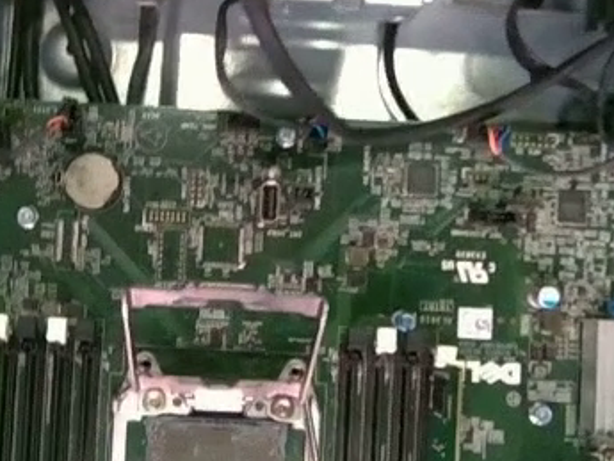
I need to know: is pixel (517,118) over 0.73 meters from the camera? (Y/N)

N

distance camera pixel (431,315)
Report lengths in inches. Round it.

About 11 inches

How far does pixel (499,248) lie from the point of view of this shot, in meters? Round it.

About 0.28 meters

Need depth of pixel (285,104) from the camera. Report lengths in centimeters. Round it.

About 28 centimeters

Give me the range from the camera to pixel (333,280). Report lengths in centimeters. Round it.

About 27 centimeters

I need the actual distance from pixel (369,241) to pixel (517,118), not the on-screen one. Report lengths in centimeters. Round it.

About 8 centimeters

